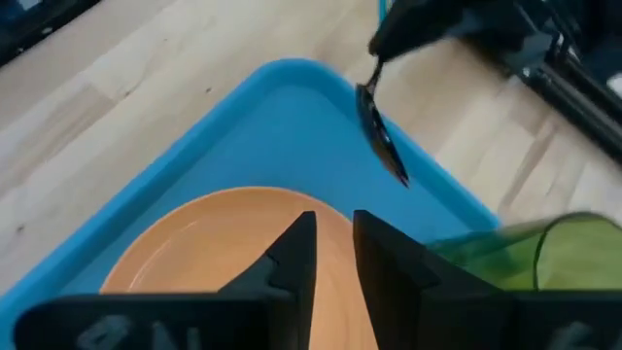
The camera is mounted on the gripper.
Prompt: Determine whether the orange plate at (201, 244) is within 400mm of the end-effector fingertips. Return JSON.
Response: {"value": true}

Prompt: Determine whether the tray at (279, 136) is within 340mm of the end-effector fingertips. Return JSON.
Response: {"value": true}

